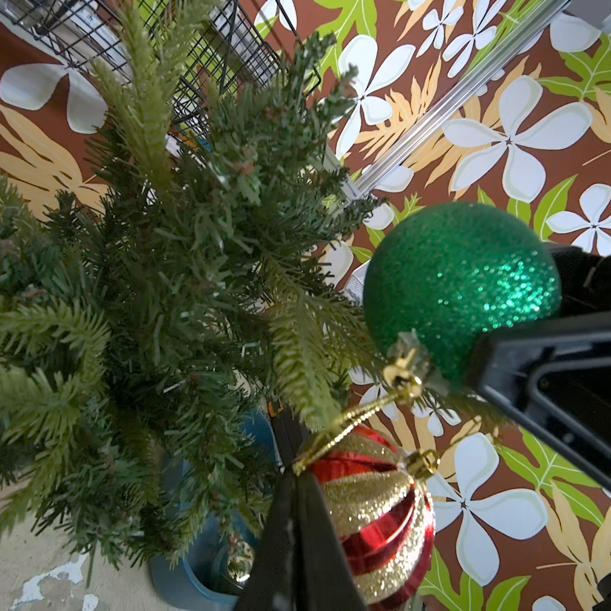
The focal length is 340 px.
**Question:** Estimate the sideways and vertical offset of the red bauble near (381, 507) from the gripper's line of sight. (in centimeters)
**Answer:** It needs 3 cm to the right and 4 cm down.

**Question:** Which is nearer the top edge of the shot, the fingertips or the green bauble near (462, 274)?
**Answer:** The green bauble near (462, 274) is nearer the top of the shot than the fingertips.

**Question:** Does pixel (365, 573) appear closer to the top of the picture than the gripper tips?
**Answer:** No.

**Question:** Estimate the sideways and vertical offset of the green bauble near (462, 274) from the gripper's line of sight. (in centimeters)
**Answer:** It needs 4 cm to the right and 5 cm up.

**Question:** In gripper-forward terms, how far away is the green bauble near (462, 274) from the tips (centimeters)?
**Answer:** 2 cm more.

